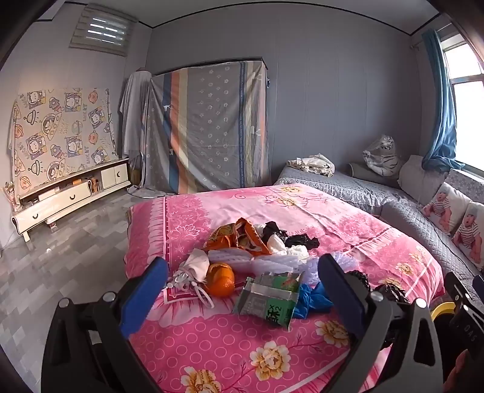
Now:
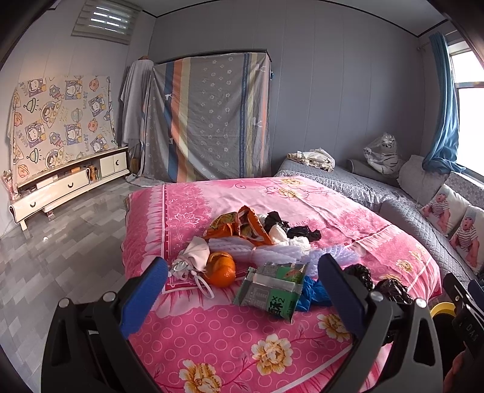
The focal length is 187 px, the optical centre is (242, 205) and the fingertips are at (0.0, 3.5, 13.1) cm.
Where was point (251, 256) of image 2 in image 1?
[249, 266]
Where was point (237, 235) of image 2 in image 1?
[236, 247]
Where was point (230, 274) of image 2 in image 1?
[229, 284]
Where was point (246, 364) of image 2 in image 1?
[244, 370]
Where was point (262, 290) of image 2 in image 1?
[259, 299]
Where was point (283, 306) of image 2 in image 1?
[280, 314]
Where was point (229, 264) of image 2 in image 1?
[228, 275]
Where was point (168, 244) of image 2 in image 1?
[170, 256]
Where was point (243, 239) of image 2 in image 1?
[242, 250]
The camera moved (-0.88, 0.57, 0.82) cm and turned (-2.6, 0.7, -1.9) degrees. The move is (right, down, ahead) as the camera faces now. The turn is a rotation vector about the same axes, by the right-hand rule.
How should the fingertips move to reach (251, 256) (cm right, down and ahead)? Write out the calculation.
Match in image 1: (249, 266)
Lens distortion: small
With the camera's turn undone = (249, 266) rotated by (2.6, -0.7, 1.9) degrees = (245, 257)
Shift in x = 245 − 251 = -6 px, too small to triangulate
Estimated depth ≈ 28.7 cm
Right of the camera ≈ 1.4 cm
Down from the camera ≈ 8.1 cm
Offset = (right, down, depth) − fingertips = (1.4, 8.1, 28.7) − (0.0, 3.5, 13.1) = (1.4, 4.6, 15.6) cm
Is that point where the fingertips would close? no
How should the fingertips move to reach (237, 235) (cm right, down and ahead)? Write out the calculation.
Match in image 1: (236, 247)
Lens distortion: small
With the camera's turn undone = (236, 247) rotated by (2.6, -0.7, 1.9) degrees = (233, 238)
Shift in x = 233 − 237 = -4 px, too small to triangulate
Estimated depth ≈ 31.7 cm
Right of the camera = (x − centre x) × depth / focal length = (237 − 242) × 31.7 / 187 = -0.8 cm
Down from the camera = (y − centre y) × depth / focal length = (235 − 205) × 31.7 / 187 = 5.1 cm
Offset = (right, down, depth) − fingertips = (-0.8, 5.1, 31.7) − (0.0, 3.5, 13.1) = (-0.8, 1.6, 18.6) cm
Is that point where the fingertips would close? no
